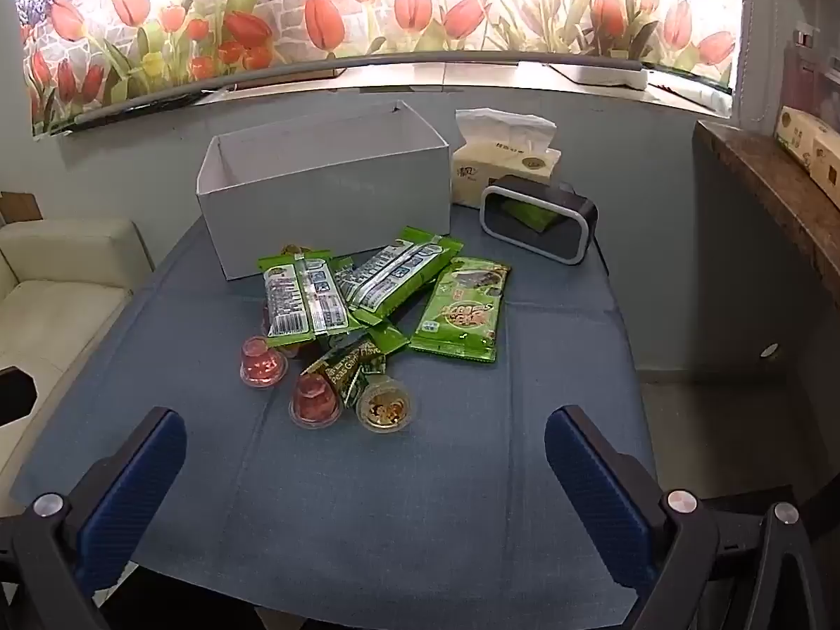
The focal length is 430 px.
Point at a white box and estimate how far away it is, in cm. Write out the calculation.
Location: (340, 181)
Opposite edges: (202, 212), (449, 158)
Size in the image = √((449 − 202)² + (212 − 158)²) = 253 px
Physical size ≈ 28.4 cm
Depth = focal length × physical size ÷ size in the image = 430 × 28.4 ÷ 253 = 48.3 cm
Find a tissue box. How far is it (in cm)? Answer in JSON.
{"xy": [477, 162], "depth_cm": 53.1}
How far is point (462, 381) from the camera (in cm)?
36.5
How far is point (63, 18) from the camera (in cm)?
60.1
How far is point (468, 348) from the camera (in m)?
0.38
